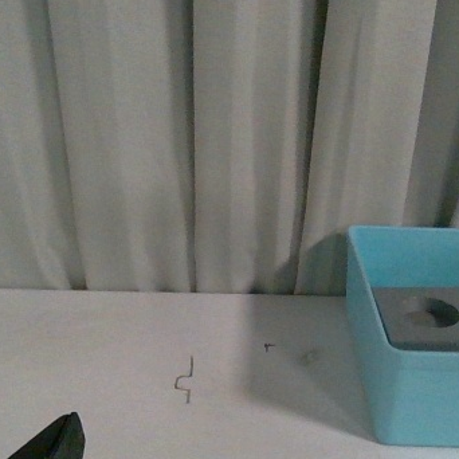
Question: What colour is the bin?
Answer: Light blue

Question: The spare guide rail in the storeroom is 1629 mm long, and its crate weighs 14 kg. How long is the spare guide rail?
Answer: 1629 mm

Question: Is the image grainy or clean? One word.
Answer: Grainy

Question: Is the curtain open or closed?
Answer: Closed

Question: Which way should I jog the tool to line it up with the gray cubes at <431, 318>, left or right?
Answer: Right

